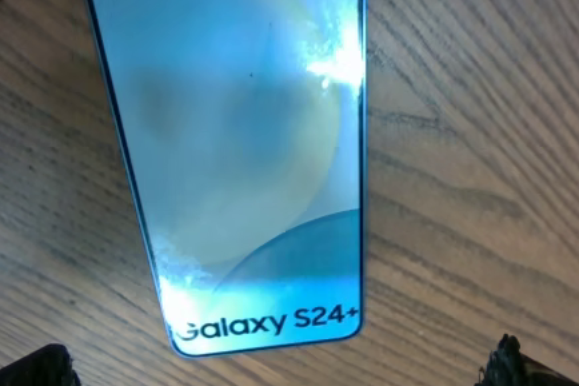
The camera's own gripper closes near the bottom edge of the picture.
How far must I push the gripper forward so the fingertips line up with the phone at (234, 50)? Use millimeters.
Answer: approx. 59 mm
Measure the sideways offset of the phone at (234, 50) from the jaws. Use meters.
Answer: left 0.014 m
